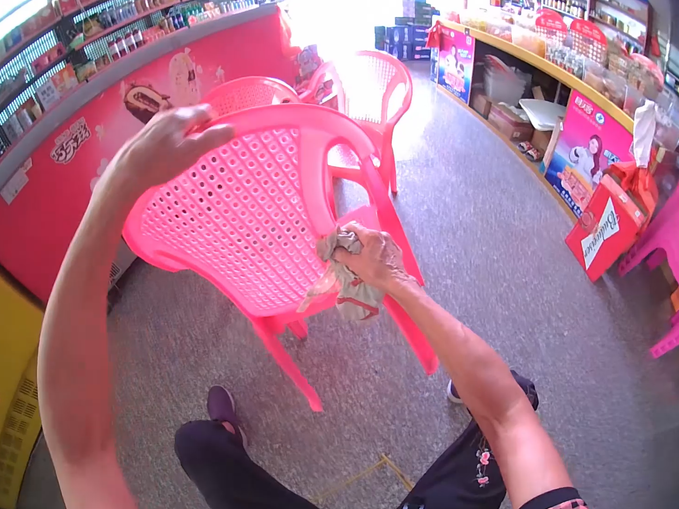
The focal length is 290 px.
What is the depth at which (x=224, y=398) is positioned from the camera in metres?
0.740

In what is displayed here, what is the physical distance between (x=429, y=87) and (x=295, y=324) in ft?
8.501

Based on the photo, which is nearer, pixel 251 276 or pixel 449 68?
pixel 251 276

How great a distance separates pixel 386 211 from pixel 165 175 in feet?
1.839

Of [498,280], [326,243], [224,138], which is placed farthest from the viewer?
[498,280]

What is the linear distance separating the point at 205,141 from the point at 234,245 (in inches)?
7.11

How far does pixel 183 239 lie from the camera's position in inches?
14.53

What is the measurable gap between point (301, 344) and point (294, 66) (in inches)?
60.35

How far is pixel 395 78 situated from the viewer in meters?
0.938

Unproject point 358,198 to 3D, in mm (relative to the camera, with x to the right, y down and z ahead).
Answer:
(91, -275, 1369)

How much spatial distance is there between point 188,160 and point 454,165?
1.516m

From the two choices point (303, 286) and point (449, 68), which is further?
point (449, 68)

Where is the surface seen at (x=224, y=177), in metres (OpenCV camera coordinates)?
(-0.135, -0.092, 0.310)

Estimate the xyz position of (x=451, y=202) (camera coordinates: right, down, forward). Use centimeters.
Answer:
(53.4, -25.1, 127.6)

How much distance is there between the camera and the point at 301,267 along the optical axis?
43.7 centimetres

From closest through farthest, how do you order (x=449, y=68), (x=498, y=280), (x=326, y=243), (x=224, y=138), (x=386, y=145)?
(x=224, y=138) < (x=326, y=243) < (x=386, y=145) < (x=498, y=280) < (x=449, y=68)

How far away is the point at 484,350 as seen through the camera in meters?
0.286

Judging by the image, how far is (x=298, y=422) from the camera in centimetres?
75.7

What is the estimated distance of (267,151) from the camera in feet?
1.027

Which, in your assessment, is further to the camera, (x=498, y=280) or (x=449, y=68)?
(x=449, y=68)

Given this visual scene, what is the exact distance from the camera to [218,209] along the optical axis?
1.097ft

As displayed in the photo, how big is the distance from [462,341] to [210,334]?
3.004ft

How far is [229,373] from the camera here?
0.865m
